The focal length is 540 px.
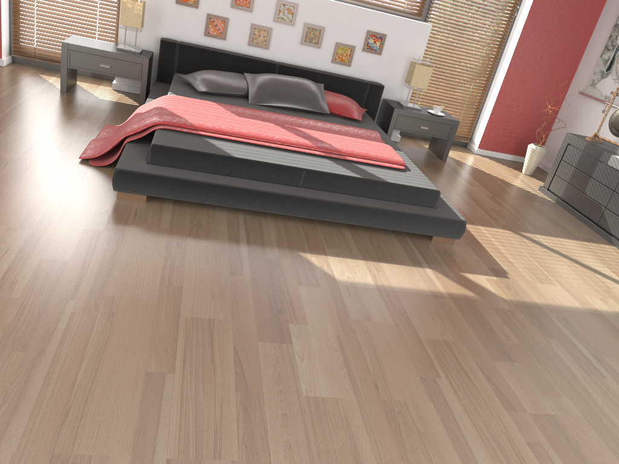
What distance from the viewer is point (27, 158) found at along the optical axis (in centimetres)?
325

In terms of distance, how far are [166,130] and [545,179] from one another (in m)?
4.20

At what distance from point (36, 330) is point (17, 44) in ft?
13.6

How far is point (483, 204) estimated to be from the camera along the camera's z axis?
448 cm

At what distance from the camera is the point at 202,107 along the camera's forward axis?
3.91 metres

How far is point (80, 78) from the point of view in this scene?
5.14 m

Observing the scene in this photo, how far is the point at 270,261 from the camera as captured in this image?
9.18ft

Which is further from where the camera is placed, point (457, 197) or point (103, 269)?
point (457, 197)

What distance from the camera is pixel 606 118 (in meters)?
5.32

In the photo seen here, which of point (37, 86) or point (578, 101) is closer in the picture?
point (37, 86)

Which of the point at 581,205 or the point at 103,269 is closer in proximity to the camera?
the point at 103,269

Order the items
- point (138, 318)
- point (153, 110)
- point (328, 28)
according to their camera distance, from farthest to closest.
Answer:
point (328, 28)
point (153, 110)
point (138, 318)

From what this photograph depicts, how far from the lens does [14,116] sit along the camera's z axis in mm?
3835

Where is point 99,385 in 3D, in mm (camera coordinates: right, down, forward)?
(-699, 512, 1785)

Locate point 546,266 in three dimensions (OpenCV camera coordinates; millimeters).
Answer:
(1585, 232, 3580)

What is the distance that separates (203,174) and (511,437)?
2107 millimetres

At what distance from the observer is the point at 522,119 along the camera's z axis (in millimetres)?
5992

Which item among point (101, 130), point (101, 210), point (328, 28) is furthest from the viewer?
point (328, 28)

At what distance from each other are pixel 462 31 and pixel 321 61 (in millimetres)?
1624

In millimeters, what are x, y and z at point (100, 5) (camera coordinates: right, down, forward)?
(-1964, -2135, 5041)

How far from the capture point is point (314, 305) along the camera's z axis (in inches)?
99.1

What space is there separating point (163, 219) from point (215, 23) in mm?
2732

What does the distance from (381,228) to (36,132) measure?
243 centimetres
